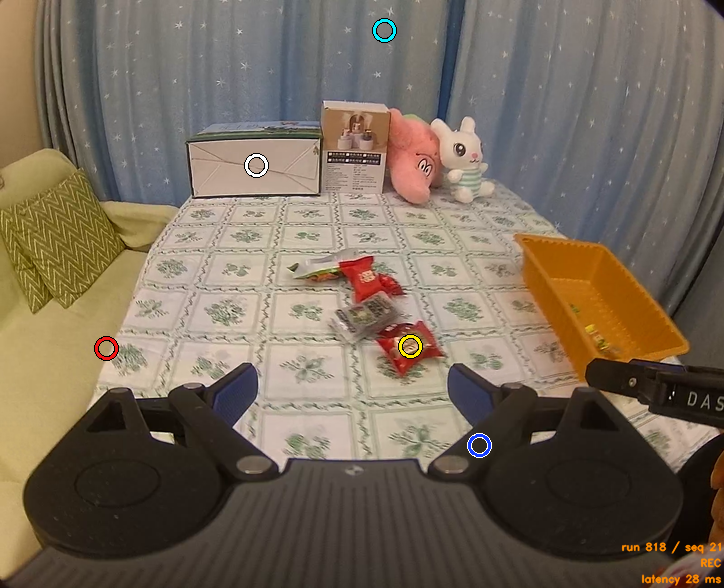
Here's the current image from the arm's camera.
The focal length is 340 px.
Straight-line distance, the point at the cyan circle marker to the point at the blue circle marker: 955 millimetres.
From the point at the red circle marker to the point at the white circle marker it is 613 millimetres.
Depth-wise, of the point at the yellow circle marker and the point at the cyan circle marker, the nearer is the point at the yellow circle marker.
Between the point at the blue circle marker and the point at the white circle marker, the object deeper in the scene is the point at the white circle marker.
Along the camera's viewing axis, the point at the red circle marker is 704 millimetres out.
